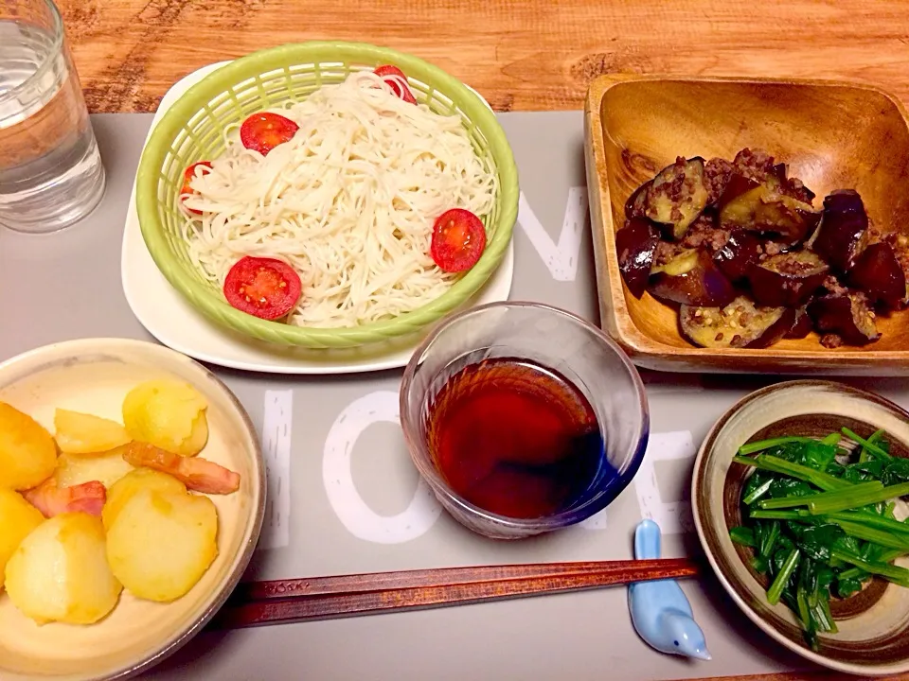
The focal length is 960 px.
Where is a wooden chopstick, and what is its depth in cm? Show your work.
Pixel: (429, 588)
Edge pixels: (217, 615), (698, 566)
Apparent size = sqrt((698 - 217)**2 + (615 - 566)**2) = 483 px
True size ~ 20.2 cm
Distance from the camera = focal length * true size / apparent size = 960 * 20.2 / 483 = 40.1 cm
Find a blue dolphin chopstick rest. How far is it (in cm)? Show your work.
Pixel: (663, 605)
Edge pixels: (635, 530), (681, 654)
Apparent size = sqrt((681 - 635)**2 + (654 - 530)**2) = 132 px
True size ~ 5.5 cm
Distance from the camera = focal length * true size / apparent size = 960 * 5.5 / 132 = 40.0 cm
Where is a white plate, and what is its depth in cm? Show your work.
Pixel: (228, 342)
Edge pixels: (120, 269), (504, 300)
Apparent size = sqrt((504 - 120)**2 + (300 - 269)**2) = 385 px
True size ~ 17.6 cm
Distance from the camera = focal length * true size / apparent size = 960 * 17.6 / 385 = 43.9 cm
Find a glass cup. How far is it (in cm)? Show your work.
Pixel: (550, 353)
Edge pixels: (410, 360), (647, 438)
Apparent size = sqrt((647 - 410)**2 + (438 - 360)**2) = 250 px
True size ~ 10.6 cm
Distance from the camera = focal length * true size / apparent size = 960 * 10.6 / 250 = 40.7 cm
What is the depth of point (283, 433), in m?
0.439
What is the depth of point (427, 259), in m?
0.463
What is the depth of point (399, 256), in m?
0.464
